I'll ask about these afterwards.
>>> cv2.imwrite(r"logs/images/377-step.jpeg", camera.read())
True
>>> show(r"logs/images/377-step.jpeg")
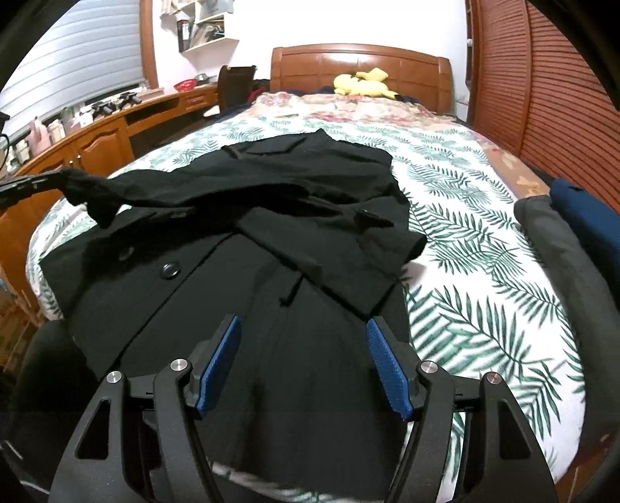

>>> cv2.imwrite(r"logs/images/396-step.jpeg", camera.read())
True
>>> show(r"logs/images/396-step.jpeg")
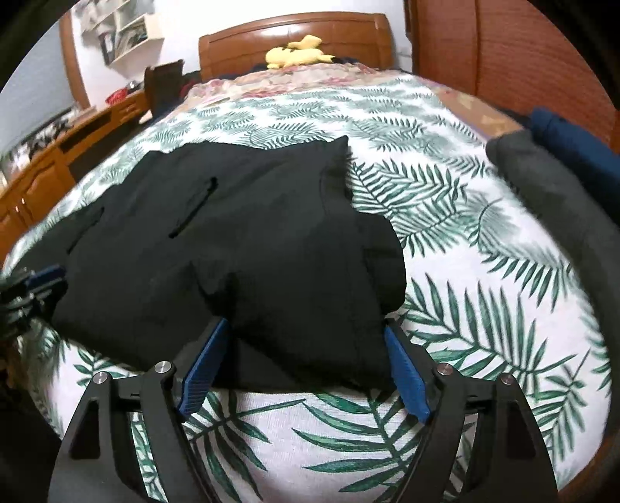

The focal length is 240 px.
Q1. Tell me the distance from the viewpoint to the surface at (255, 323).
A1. 4.0 inches.

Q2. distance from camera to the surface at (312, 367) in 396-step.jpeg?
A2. 3.7 inches.

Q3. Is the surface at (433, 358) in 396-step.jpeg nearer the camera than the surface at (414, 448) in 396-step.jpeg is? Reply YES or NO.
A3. NO.

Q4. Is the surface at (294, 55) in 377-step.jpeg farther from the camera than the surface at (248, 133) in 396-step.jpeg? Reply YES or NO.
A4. YES.

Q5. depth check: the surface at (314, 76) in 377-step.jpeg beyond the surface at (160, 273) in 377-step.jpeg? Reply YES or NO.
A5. YES.

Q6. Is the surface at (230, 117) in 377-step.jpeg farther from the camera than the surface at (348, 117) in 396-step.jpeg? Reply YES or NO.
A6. YES.

